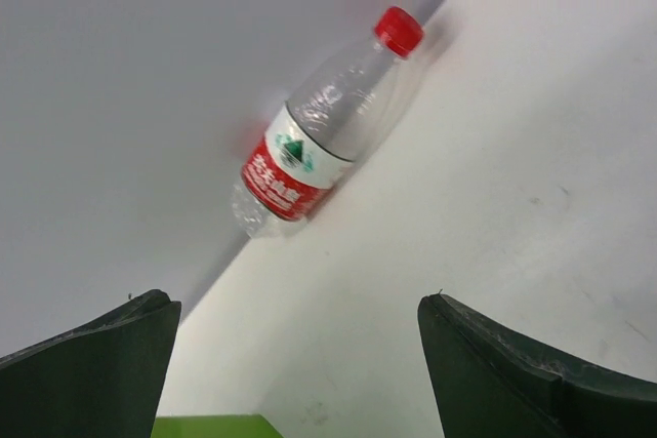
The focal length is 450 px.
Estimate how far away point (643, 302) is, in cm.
19.7
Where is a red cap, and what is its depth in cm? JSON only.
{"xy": [398, 30], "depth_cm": 29.6}
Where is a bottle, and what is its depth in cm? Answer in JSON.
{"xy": [317, 138], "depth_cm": 34.9}
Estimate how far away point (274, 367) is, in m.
0.428
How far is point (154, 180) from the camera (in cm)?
40.8
